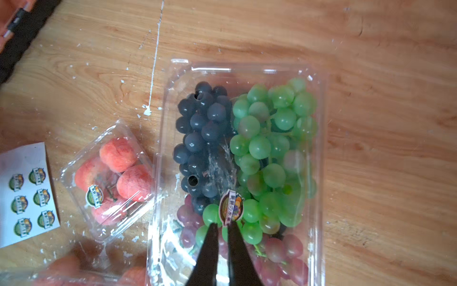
the small sticker located at (94, 196) left-right relation to gripper	Left
